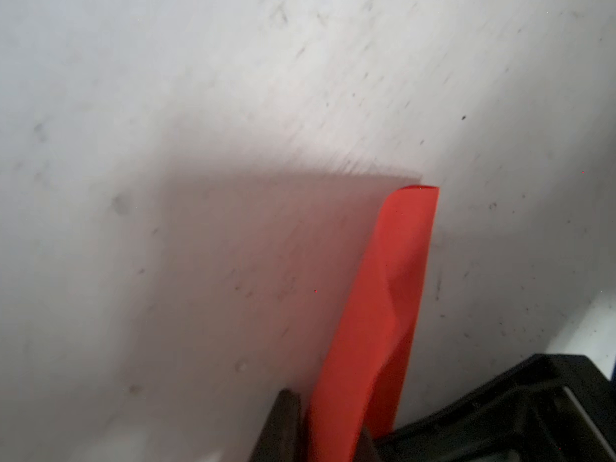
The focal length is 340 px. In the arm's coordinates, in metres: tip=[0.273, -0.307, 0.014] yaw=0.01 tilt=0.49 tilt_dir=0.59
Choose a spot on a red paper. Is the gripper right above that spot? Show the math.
Red paper: pixel (356, 396)
Going straight down, the gripper lands at: (315, 402)
Offset right in the image ≈ 0.006 m
Offset up in the image ≈ 0.009 m
Image right, in the arm's axes = (cos(yaw), sin(yaw)) = (cos(0.01), sin(0.01)) = (1.000, 0.010)
Image up, in the arm's axes = (-sin(yaw), cos(yaw)) = (-0.010, 1.000)
Move = offset right * image right + offset up * image up = 0.006 * (1.000, 0.010) + 0.009 * (-0.010, 1.000) = (0.006, 0.009) m
New position = tip + move = (0.273, -0.307) + (0.006, 0.009) = (0.279, -0.298) m
Length of the move = sqrt(0.006^2 + 0.009^2) = 0.011 m
Lined up (within 0.02 m)? 0.011 < 0.02, so yes
